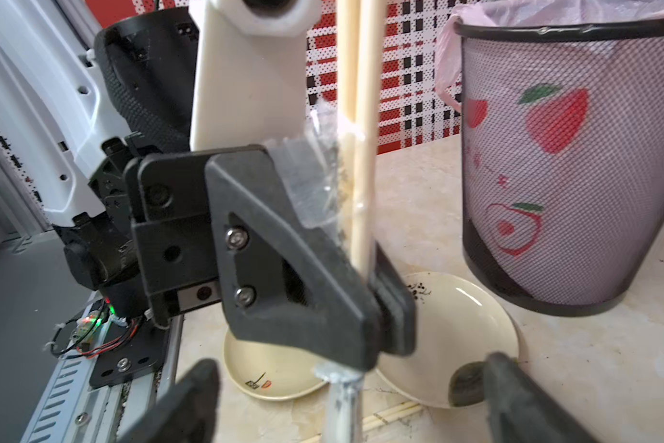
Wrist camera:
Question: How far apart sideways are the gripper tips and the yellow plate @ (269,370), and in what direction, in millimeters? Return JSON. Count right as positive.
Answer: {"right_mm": -83}

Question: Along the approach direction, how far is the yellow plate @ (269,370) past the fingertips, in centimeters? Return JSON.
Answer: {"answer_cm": 16.1}

